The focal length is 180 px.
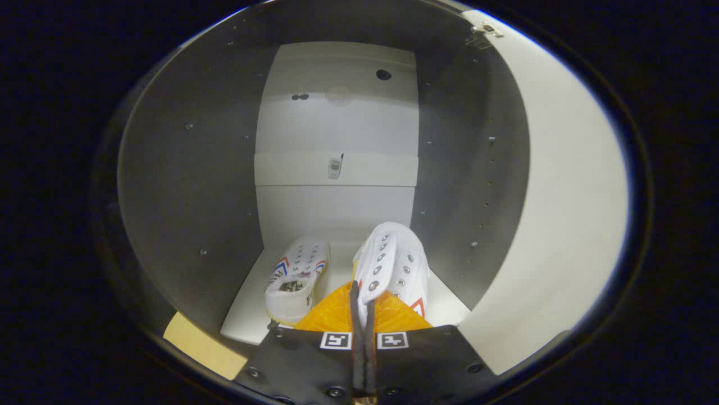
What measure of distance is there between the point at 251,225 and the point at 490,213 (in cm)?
39.1

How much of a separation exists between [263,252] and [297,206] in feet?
0.460

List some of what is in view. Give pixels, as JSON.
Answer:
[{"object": "open door", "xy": [561, 225]}]

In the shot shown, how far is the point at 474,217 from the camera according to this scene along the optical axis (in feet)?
0.696

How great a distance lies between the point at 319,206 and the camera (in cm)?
37.2

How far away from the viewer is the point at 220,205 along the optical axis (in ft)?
0.653

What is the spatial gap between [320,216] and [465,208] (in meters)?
0.278

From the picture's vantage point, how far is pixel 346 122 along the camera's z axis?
1.095 feet

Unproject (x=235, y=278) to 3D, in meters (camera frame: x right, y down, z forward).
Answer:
(-0.197, 0.121, 0.214)

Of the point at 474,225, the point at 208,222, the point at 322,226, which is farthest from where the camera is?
the point at 322,226

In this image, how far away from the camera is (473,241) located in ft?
0.692

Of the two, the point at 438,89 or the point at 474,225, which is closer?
the point at 474,225

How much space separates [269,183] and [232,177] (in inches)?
4.14

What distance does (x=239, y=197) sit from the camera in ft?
0.846

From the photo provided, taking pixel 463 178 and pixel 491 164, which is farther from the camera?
pixel 463 178

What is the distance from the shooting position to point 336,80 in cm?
30.1

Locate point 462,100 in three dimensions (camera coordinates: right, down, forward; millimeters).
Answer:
(149, -191, 202)

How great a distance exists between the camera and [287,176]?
0.339m
